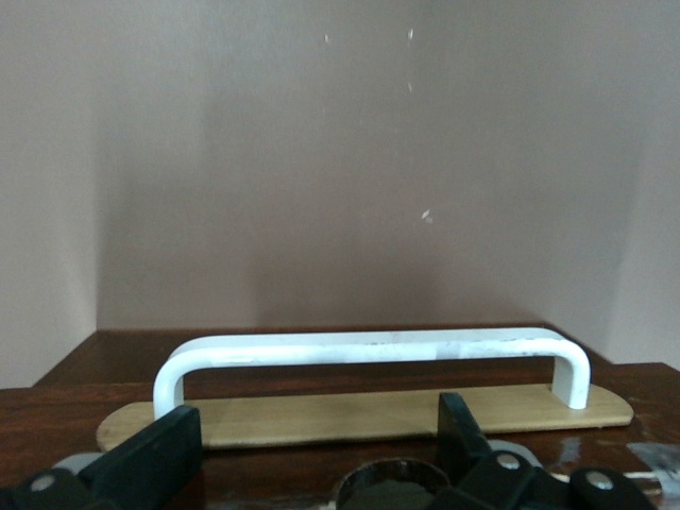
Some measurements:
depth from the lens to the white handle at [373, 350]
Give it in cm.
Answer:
15.0 centimetres from the camera.
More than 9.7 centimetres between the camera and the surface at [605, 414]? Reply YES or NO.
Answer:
YES
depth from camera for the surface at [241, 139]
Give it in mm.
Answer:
About 273 millimetres.
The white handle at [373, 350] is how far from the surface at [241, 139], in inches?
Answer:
They're about 7.2 inches apart.
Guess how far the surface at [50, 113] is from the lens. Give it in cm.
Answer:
The depth is 25.5 centimetres.
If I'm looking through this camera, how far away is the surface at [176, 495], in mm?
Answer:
About 133 millimetres from the camera.
